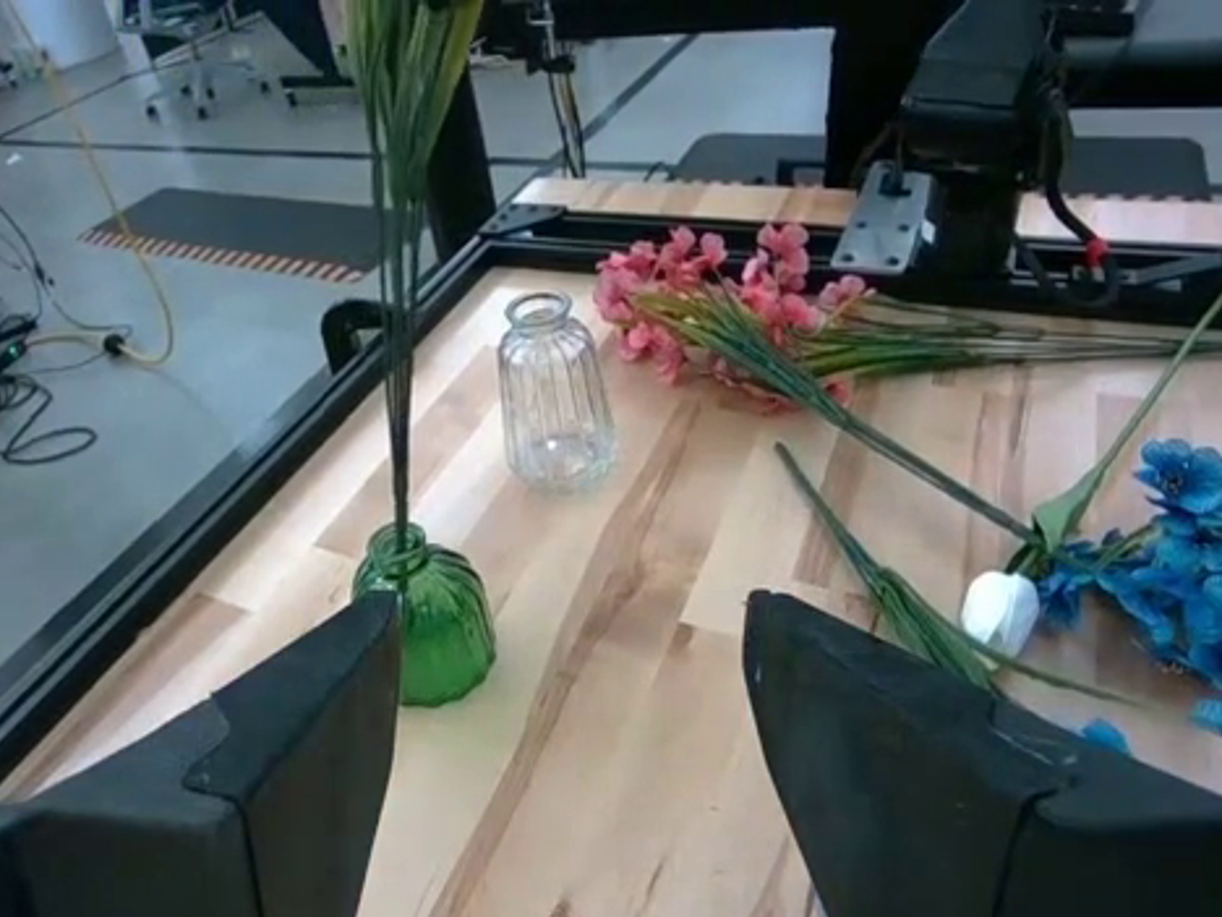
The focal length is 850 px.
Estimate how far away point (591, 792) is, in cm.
35.6
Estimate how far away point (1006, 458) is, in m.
0.462
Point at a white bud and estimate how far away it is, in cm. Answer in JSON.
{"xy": [998, 610], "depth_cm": 35.5}
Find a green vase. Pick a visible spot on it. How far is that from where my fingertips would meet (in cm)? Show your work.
Where the fingertips would meet: pixel (576, 626), depth ≈ 11.0 cm
Green vase: pixel (419, 570), depth ≈ 38.2 cm
Ahead = object depth - fingertip depth = 38.2 - 11.0 = 27.2 cm
Right of the fingertips ≈ -4.6 cm
Down from the fingertips ≈ 2.3 cm
Total distance = √(ahead² + right² + down²) = √(27.2² + (-4.6)² + 2.3²) = 27.7 cm
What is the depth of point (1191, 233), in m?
0.579
